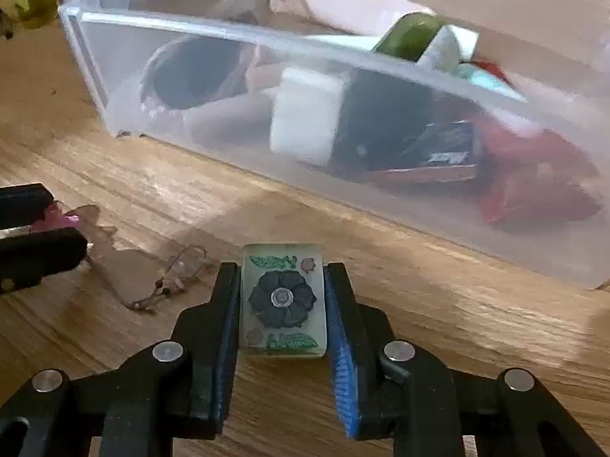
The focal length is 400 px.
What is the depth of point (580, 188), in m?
0.10
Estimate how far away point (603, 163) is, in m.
0.09
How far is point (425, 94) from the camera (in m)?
0.10
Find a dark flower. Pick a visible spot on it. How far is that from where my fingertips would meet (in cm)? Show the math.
Where the fingertips would meet: at (280, 288), depth ≈ 12.9 cm
Dark flower: at (283, 301), depth ≈ 11.2 cm
Ahead = object depth - fingertip depth = 11.2 - 12.9 = -1.7 cm
Right of the fingertips ≈ 0.1 cm
Down from the fingertips ≈ -0.1 cm
Straight-line distance = sqrt(ahead^2 + right^2 + down^2) = sqrt((-1.7)^2 + 0.1^2 + (-0.1)^2) = 1.7 cm
